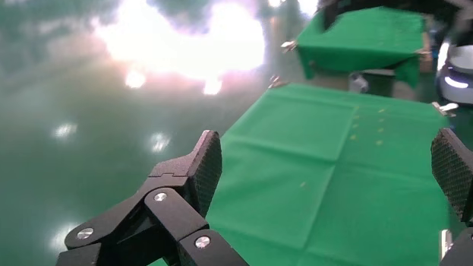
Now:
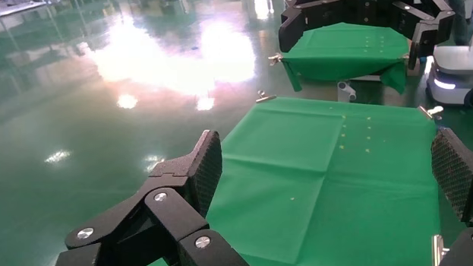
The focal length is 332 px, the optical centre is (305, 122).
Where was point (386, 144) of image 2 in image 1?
[398, 137]
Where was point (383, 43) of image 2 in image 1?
[397, 37]
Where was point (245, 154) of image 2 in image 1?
[256, 138]
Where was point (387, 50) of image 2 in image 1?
[402, 44]
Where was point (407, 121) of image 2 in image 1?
[420, 116]
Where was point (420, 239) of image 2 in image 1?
[429, 232]
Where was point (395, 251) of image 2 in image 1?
[403, 244]
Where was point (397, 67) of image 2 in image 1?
[411, 61]
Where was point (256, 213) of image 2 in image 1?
[266, 197]
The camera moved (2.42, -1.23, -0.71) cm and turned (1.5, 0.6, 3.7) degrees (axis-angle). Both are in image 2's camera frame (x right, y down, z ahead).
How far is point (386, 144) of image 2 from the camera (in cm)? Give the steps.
Same point in image 1: (398, 137)
Lens distortion: small
Corrected for the turn = (398, 137) rotated by (-1.5, -0.6, -3.7) degrees = (395, 140)
Shift in x = 395 - 386 = 9 px, too small to triangulate
Estimated depth ≈ 93.6 cm
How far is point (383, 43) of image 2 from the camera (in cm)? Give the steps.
Same point in image 1: (397, 37)
Lens distortion: small
Corrected for the turn = (397, 37) rotated by (-1.5, -0.6, -3.7) degrees = (387, 41)
Shift in x = 387 - 383 = 4 px, too small to triangulate
Estimated depth ≈ 169.8 cm
